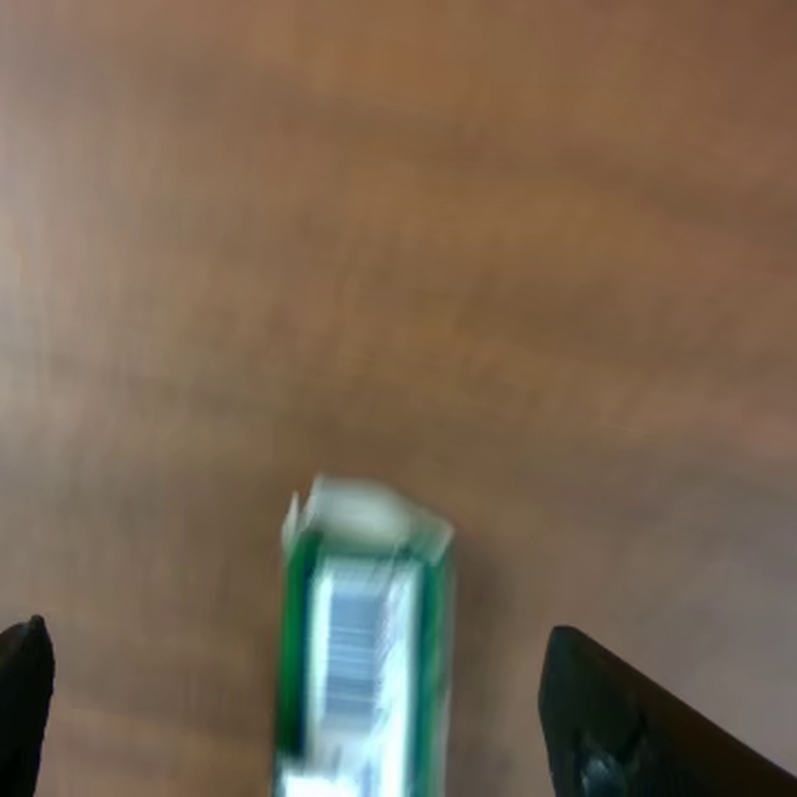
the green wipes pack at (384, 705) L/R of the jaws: right
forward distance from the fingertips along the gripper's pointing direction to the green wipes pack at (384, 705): 1 inch
